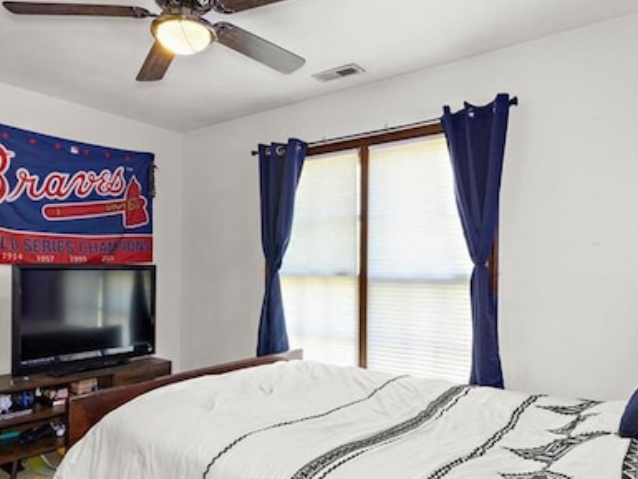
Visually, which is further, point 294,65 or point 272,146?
point 272,146

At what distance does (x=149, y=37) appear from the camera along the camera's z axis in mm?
2885

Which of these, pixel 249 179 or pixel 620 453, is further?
pixel 249 179

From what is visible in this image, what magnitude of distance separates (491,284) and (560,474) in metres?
1.78

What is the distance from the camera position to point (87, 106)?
4.01 m

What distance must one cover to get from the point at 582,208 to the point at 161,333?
3.30 metres

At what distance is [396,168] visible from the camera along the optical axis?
3.64 metres

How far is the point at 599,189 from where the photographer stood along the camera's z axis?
2.95m

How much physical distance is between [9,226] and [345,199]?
2.35 meters

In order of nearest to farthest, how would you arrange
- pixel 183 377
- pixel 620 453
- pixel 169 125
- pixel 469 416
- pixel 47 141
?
pixel 620 453 → pixel 469 416 → pixel 183 377 → pixel 47 141 → pixel 169 125

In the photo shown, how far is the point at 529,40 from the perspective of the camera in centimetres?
316

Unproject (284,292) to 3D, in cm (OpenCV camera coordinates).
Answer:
(-28, 42, 413)

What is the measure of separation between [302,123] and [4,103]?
211cm

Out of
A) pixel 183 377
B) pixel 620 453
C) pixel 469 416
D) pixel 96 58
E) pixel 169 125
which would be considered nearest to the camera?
pixel 620 453

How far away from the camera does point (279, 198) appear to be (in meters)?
4.01

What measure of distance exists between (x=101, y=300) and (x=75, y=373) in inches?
21.4

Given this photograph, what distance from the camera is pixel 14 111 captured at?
3.54m

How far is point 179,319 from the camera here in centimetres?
469

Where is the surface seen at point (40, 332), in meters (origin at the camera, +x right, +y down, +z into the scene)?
(-1.78, 0.59, 3.20)

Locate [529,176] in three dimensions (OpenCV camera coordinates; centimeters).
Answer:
(116, -35, 315)

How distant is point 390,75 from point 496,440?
2496mm

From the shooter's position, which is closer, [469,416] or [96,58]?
[469,416]

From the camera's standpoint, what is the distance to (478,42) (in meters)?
3.14
